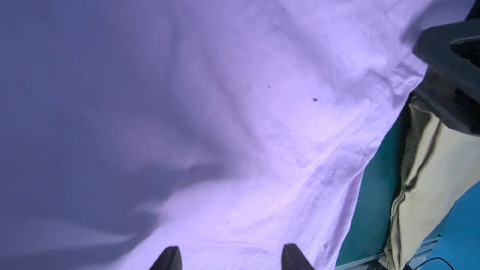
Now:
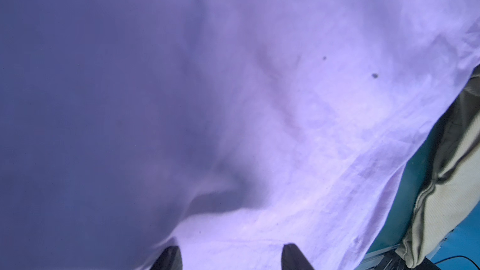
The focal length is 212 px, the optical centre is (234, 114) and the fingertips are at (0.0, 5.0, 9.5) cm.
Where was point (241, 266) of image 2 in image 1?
[218, 267]
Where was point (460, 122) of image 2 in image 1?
[415, 134]
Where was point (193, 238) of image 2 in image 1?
[173, 235]
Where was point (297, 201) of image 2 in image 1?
[265, 205]
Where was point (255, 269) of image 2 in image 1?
out of view
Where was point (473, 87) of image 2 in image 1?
[419, 105]
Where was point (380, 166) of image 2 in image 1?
[338, 175]
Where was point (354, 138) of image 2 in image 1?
[309, 150]
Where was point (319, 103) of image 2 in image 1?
[272, 120]
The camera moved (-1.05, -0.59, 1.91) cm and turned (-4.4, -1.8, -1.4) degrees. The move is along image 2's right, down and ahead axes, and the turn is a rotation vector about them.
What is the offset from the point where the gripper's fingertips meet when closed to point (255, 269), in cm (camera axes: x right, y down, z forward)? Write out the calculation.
In image 1: out of view, so can't triangulate
Estimated depth ≈ 14.4 cm
Right of the camera ≈ 1.4 cm
Down from the camera ≈ 9.9 cm
Offset = (right, down, depth) − fingertips = (1.4, 9.9, 14.4) − (0.0, 5.0, 9.5) = (1.4, 4.9, 4.9) cm
Between the fingers? no
